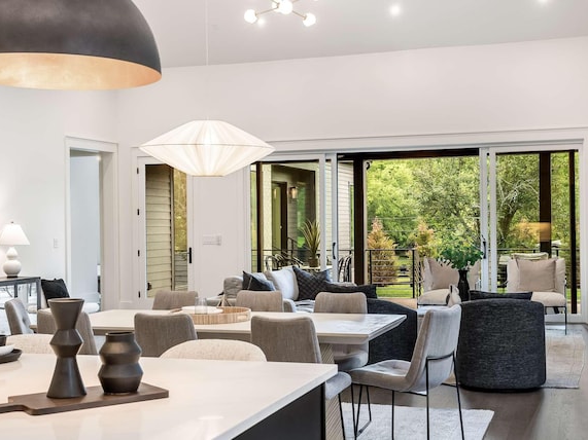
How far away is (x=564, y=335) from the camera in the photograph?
8.95m

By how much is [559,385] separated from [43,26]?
5.27 m

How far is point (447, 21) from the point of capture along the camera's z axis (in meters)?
9.68

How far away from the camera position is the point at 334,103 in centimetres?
1067

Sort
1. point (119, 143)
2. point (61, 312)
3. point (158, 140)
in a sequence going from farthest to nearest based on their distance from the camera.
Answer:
1. point (119, 143)
2. point (158, 140)
3. point (61, 312)

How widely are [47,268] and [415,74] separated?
16.6 feet

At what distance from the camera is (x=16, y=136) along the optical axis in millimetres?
9482

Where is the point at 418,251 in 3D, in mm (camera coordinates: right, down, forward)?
(2067, 521, 13822)

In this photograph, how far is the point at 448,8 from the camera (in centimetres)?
949

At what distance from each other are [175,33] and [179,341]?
269 inches

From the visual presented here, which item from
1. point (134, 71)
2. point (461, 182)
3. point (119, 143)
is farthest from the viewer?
point (461, 182)

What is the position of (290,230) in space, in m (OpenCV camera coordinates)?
(-0.04, 0.14, 11.15)

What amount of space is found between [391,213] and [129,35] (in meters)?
12.5

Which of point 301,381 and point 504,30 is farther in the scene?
point 504,30

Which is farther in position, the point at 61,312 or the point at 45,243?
the point at 45,243

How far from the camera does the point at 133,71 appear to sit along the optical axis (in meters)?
2.63

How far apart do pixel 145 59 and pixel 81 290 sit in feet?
34.9

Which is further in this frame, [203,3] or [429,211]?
[429,211]

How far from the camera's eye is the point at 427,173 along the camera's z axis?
46.9ft

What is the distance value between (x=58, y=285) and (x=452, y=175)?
6966 mm

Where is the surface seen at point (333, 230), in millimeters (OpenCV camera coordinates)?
(520, 144, 11078)

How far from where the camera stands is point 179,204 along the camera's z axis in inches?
456

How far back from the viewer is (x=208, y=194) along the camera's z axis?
11.4 metres
